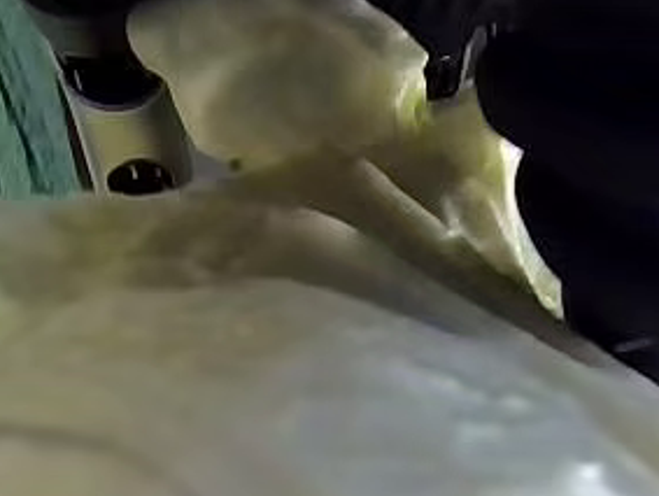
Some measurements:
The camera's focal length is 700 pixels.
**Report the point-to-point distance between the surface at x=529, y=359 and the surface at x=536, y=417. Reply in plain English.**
The distance separating the surface at x=529, y=359 and the surface at x=536, y=417 is roughly 0.3 in.

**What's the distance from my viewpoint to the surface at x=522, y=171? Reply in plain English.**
Looking through the camera, the surface at x=522, y=171 is about 2.9 in away.

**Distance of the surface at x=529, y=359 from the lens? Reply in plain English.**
Looking through the camera, the surface at x=529, y=359 is about 3.4 in away.

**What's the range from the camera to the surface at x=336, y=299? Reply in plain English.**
The range from the camera to the surface at x=336, y=299 is 3.8 in.

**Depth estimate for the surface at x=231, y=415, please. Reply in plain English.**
In this image, the depth of the surface at x=231, y=415 is roughly 3.3 in.

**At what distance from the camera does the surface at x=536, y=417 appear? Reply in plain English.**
The surface at x=536, y=417 lies at roughly 3.1 in from the camera.

